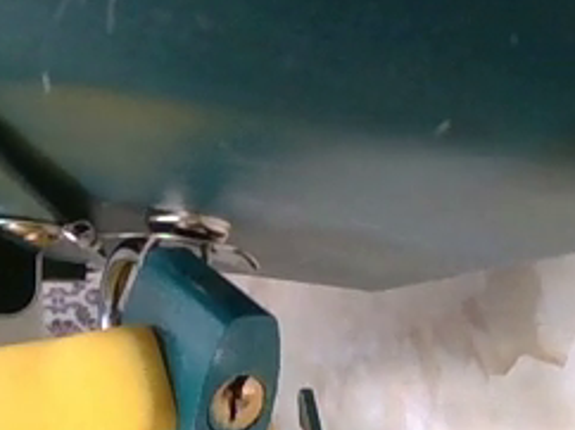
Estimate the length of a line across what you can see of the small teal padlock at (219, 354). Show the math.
Real size ≈ 1.6 cm
Edges: (169, 376), (279, 330)
Size in pixels = √((279 − 169)² + (376 − 330)²) = 119 px
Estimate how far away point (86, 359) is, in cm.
12.2
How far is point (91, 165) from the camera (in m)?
0.089
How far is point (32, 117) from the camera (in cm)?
6.9
